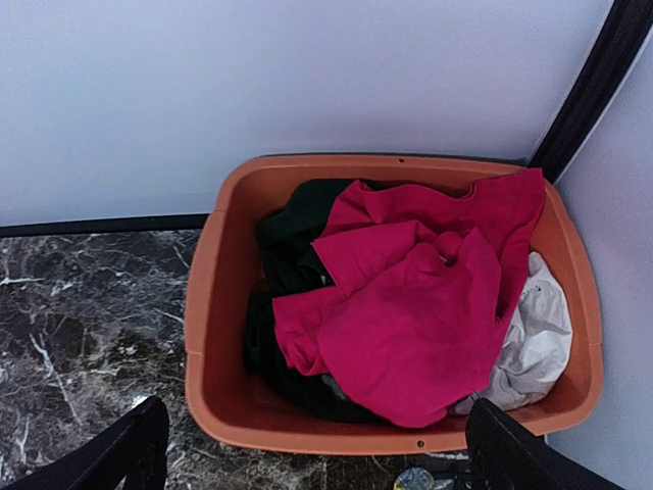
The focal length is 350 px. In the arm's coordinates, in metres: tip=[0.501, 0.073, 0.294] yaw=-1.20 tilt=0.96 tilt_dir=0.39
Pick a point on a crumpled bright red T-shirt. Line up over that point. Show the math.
Crumpled bright red T-shirt: pixel (408, 316)
Going straight down, the gripper lands at: (327, 425)
Offset right in the image ≈ 0.061 m
Offset up in the image ≈ 0.075 m
Image right, in the arm's axes = (cos(yaw), sin(yaw)) = (cos(-1.20), sin(-1.20)) = (0.362, -0.932)
Image up, in the arm's axes = (-sin(yaw), cos(yaw)) = (0.932, 0.362)
Move = offset right * image right + offset up * image up = 0.061 * (0.362, -0.932) + 0.075 * (0.932, 0.362) = (0.092, -0.030) m
Goal = tip + move = (0.501, 0.073) + (0.092, -0.030) = (0.593, 0.043) m
Length of the move = sqrt(0.092^2 + (-0.030)^2) = 0.097 m
Already lined up (within 0.02 m)? 0.097 >= 0.02, so no
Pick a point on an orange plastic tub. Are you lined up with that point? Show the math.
Orange plastic tub: pixel (205, 306)
Going straight down, the gripper lands at: (327, 425)
Offset right in the image ≈ -0.102 m
Offset up in the image ≈ 0.096 m
Image right, in the arm's axes = (cos(yaw), sin(yaw)) = (cos(-1.20), sin(-1.20)) = (0.362, -0.932)
Image up, in the arm's axes = (-sin(yaw), cos(yaw)) = (0.932, 0.362)
Move = offset right * image right + offset up * image up = -0.102 * (0.362, -0.932) + 0.096 * (0.932, 0.362) = (0.053, 0.130) m
Goal = tip + move = (0.501, 0.073) + (0.053, 0.130) = (0.554, 0.203) m
Length of the move = sqrt(0.053^2 + 0.130^2) = 0.140 m
Lined up (within 0.02 m)? 0.140 >= 0.02, so no
